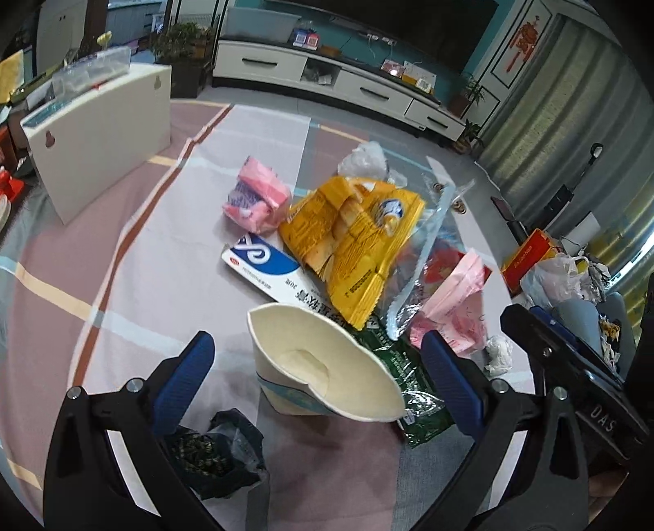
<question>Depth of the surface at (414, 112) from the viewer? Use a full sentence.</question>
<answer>Along the camera's viewing axis, the surface at (414, 112) is 160.9 cm out.</answer>
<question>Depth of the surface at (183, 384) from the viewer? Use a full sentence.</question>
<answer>Along the camera's viewing axis, the surface at (183, 384) is 7.4 cm out.</answer>
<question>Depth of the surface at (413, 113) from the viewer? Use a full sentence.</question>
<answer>Along the camera's viewing axis, the surface at (413, 113) is 161.2 cm out.</answer>
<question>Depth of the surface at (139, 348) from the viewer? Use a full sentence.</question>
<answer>Along the camera's viewing axis, the surface at (139, 348) is 14.5 cm out.</answer>
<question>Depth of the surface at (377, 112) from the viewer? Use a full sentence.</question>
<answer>Along the camera's viewing axis, the surface at (377, 112) is 163.4 cm out.</answer>
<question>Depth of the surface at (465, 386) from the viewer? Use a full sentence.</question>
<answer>Along the camera's viewing axis, the surface at (465, 386) is 6.6 cm out.</answer>
